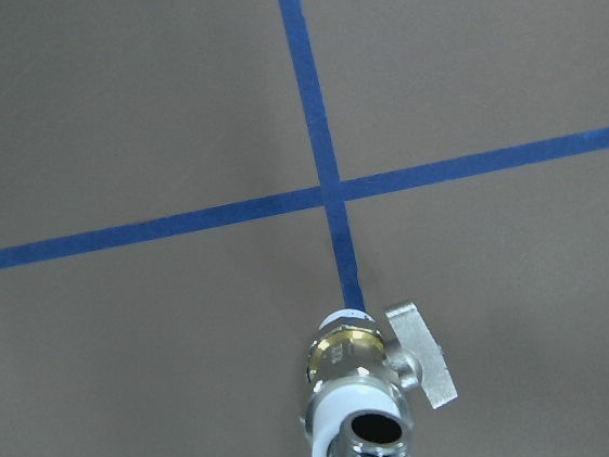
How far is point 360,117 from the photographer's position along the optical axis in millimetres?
236

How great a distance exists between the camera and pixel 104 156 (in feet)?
0.809

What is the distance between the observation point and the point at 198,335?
0.866ft

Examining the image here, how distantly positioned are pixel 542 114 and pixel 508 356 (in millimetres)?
123

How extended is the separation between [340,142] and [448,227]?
0.222 feet

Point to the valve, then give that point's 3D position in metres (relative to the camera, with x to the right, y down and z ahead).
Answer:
(346, 353), at (0.017, 0.051, 0.203)

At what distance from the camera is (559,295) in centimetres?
24.8

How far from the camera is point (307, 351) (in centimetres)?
26.2

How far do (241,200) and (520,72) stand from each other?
0.144 meters

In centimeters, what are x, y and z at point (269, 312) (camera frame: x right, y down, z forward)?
(-1.8, 4.3, 25.9)

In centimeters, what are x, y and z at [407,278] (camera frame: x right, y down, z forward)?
(5.2, 2.5, 25.1)

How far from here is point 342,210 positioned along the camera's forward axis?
24.6cm

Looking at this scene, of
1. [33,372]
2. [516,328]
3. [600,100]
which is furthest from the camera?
[33,372]

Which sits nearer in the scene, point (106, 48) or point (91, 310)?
point (106, 48)

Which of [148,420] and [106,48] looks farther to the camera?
[148,420]

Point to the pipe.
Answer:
[378, 442]

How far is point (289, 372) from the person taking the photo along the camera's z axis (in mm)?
265

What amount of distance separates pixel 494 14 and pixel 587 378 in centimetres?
18.8

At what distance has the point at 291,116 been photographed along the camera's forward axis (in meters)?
0.238
